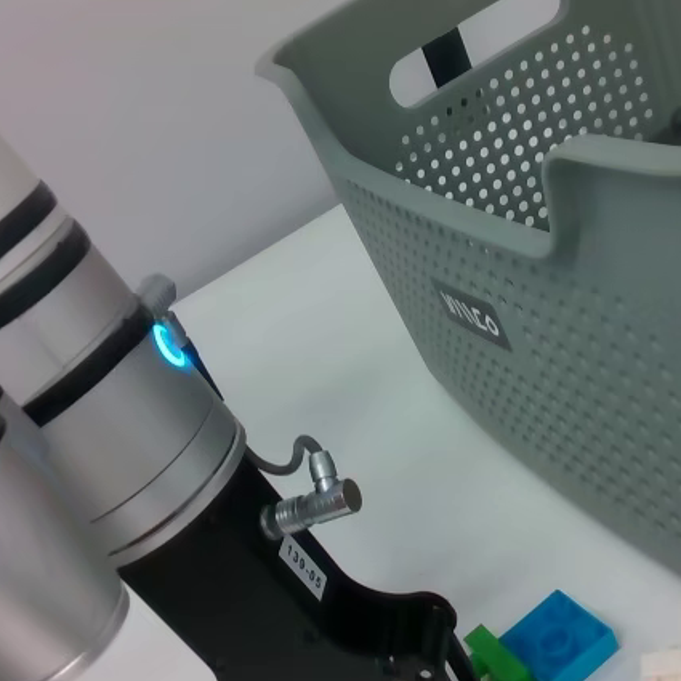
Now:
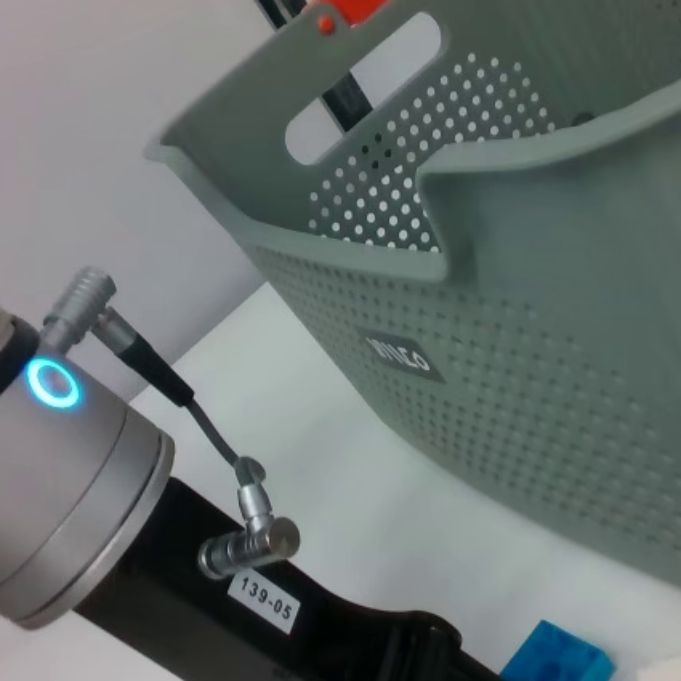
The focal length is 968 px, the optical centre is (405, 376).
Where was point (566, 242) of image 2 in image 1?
[675, 249]
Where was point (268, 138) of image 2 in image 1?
[373, 76]
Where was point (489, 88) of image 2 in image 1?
[596, 64]
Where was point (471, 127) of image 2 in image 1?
[571, 99]
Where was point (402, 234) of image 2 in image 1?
[483, 193]
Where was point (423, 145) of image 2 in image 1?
[521, 108]
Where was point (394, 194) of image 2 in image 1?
[483, 152]
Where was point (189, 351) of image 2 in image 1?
[247, 264]
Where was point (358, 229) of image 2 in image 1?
[441, 180]
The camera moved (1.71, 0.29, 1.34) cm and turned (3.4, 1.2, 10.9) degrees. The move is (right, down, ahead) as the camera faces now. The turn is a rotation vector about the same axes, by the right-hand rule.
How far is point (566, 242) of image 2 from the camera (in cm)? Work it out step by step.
In image 1: (675, 249)
Lens distortion: small
Corrected for the turn = (675, 249) rotated by (-3.4, -1.2, -10.9) degrees = (628, 261)
Shift in x = 628 - 566 = 62 px
Pixels from centre = 628 - 405 = 223 px
Depth = (focal length * move right - pixels from centre * move ahead) / shift = (968 * 1.71 - 223 * 1.34) / 62 = (1655.28 - 298.82) / 62 = 1356.46 / 62 = 21.9 cm
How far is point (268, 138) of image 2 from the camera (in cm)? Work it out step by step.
In image 1: (373, 76)
Lens distortion: small
Corrected for the turn = (373, 76) rotated by (-3.4, -1.2, -10.9) degrees = (304, 150)
Shift in x = 304 - 268 = 36 px
Pixels from centre = 304 - 405 = -101 px
Depth = (focal length * move right - pixels from centre * move ahead) / shift = (968 * 1.71 - (-101) * 1.34) / 36 = (1655.28 - (-135.34)) / 36 = 1790.62 / 36 = 49.7 cm
